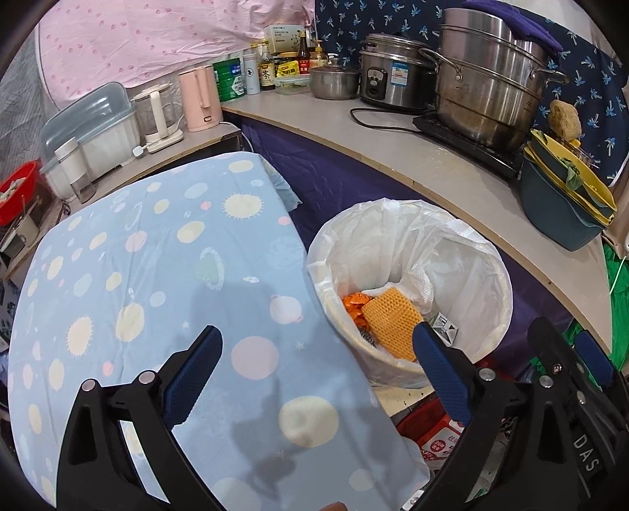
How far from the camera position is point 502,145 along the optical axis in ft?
1.27

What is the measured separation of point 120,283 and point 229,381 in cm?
22.4

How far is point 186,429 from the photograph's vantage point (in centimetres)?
16.2

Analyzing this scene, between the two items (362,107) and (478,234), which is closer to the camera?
(478,234)

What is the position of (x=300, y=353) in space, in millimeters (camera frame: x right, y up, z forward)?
(-15, -98, 227)

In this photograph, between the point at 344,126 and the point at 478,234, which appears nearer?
the point at 478,234

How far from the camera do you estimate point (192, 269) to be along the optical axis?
286 mm

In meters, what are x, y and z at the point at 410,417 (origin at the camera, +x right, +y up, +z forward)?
(0.324, -0.553, 0.642)

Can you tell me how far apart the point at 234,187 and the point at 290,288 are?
0.23m

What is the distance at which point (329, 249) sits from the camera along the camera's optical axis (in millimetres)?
267

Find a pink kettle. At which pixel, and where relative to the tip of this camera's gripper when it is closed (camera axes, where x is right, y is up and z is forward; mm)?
[199,98], offset (-398, 570, 501)

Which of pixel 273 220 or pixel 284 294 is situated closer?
pixel 284 294

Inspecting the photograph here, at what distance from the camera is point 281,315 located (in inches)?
10.01

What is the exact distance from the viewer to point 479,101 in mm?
336

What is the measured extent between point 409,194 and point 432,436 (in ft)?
2.29

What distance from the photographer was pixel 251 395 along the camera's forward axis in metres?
0.19

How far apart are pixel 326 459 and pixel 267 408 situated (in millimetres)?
73

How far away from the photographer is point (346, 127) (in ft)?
1.70

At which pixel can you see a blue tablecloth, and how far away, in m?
[138,283], 0.266 m
